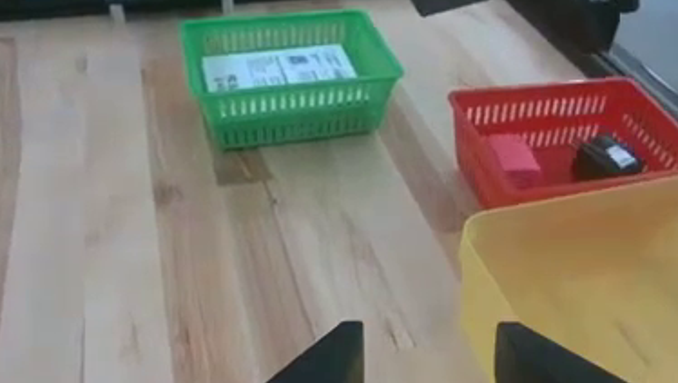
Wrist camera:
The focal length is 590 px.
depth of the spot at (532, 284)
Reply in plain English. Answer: The distance between the lens and the spot at (532, 284) is 356 mm.
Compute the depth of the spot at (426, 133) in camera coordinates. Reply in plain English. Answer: The scene depth at the spot at (426, 133) is 478 mm.
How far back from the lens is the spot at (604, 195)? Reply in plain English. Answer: The spot at (604, 195) sits 330 mm from the camera.
